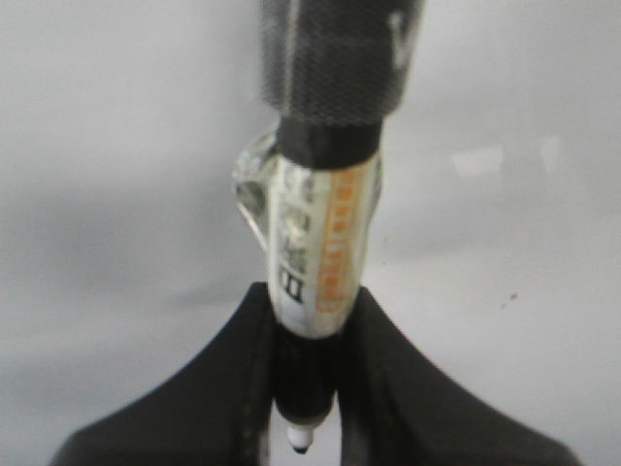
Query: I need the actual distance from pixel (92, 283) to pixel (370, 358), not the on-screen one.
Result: 0.108 metres
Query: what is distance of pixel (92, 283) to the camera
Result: 0.154 metres
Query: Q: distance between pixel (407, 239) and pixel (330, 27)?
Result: 0.099 metres
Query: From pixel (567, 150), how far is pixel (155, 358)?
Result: 0.151 metres
